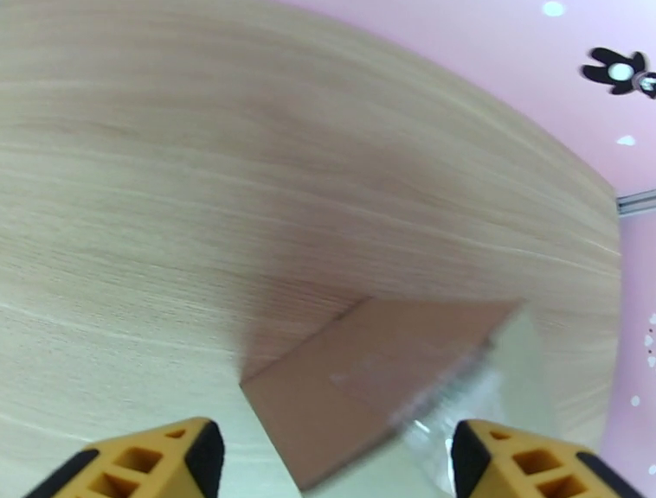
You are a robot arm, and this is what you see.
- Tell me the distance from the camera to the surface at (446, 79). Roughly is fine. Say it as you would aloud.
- thirty-eight centimetres
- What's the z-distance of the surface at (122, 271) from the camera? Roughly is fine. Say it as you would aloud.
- twenty-three centimetres
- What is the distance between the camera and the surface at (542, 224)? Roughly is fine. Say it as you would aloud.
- forty-two centimetres
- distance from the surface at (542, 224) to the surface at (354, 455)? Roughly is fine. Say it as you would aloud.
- forty-three centimetres
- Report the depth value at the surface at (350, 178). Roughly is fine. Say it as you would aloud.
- thirty-one centimetres
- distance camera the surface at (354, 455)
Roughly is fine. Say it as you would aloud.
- eleven centimetres
